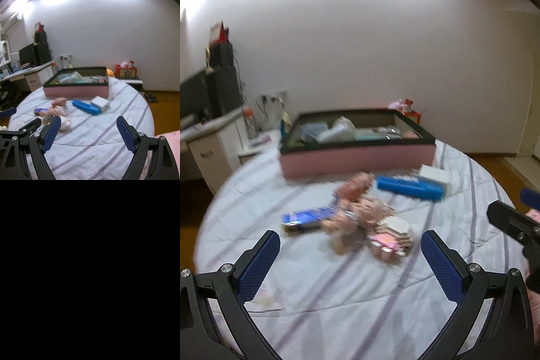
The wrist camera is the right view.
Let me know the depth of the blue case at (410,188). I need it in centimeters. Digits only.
24.0
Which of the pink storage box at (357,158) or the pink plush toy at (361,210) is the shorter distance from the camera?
pink plush toy
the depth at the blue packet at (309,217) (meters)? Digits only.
0.190
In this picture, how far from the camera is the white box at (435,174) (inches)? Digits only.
9.9
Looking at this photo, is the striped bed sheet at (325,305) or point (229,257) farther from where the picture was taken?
point (229,257)
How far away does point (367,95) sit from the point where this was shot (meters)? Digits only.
1.288
